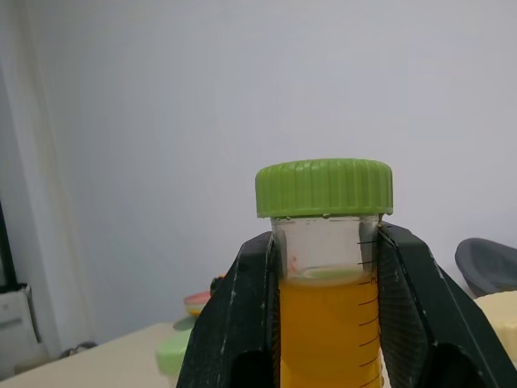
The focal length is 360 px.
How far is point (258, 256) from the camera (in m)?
0.08
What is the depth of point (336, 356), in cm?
8.4
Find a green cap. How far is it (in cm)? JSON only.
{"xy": [314, 187], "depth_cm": 7.7}
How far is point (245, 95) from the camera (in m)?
0.79
